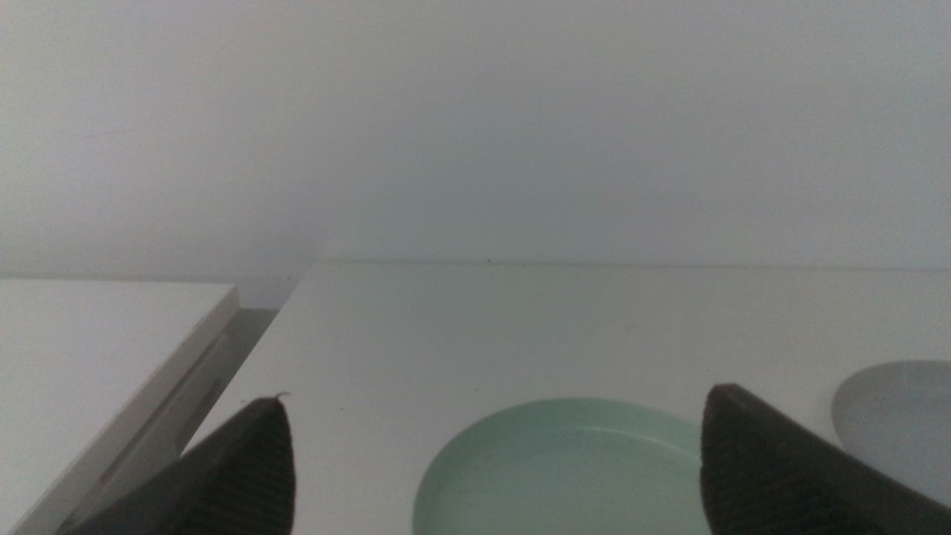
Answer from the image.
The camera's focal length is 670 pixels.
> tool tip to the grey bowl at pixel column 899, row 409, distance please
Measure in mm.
415 mm.
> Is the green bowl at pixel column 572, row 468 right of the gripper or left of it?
Right.
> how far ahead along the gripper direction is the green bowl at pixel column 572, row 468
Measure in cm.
21.6 cm.
